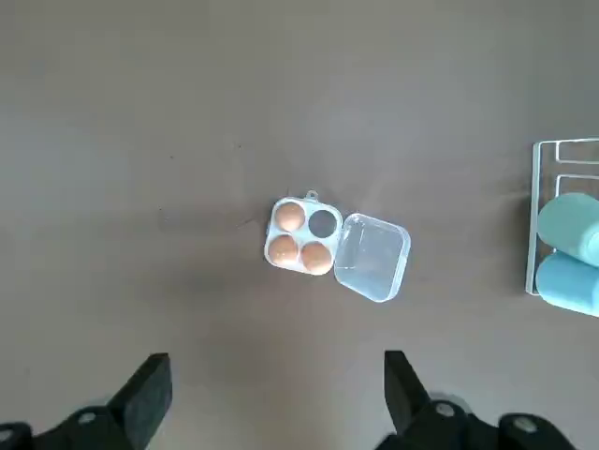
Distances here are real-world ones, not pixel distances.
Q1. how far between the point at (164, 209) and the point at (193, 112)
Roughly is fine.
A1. 15 cm.

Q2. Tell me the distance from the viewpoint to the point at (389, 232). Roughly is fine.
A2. 47 cm.

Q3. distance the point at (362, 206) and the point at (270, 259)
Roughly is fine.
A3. 16 cm.

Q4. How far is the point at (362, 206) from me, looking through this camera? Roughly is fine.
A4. 54 cm.

